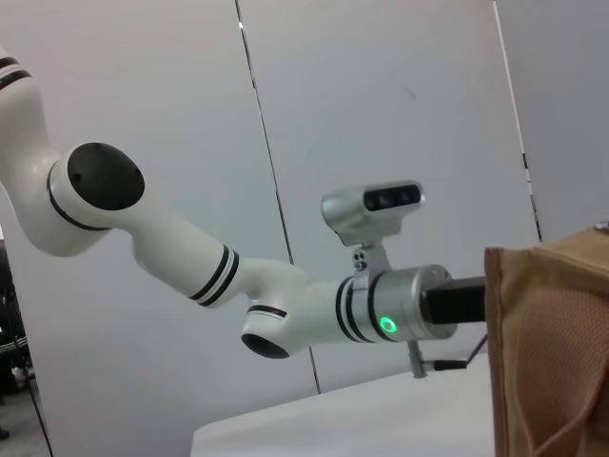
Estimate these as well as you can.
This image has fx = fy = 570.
- From the viewpoint of this shot, is the point at [186, 130] under 200 cm away? Write 1 for yes and 0 for no.
- 1
- From the viewpoint of this shot, is the point at [409, 17] under 200 cm away? Write 1 for yes and 0 for no.
- 1
- From the viewpoint of this shot, is the point at [230, 129] under 190 cm away? Write 1 for yes and 0 for no.
- 1
- From the viewpoint of this shot, is the point at [29, 256] under 200 cm away? Write 1 for yes and 0 for no.
- 1
- From the viewpoint of this shot, is the point at [311, 210] under 200 cm away? Write 1 for yes and 0 for no.
- 1
- From the viewpoint of this shot, is the point at [433, 282] under 24 cm away? Write 1 for yes and 0 for no.
- 0
- Looking at this photo, what's the depth of the point at [339, 381]?
- 89.1 cm
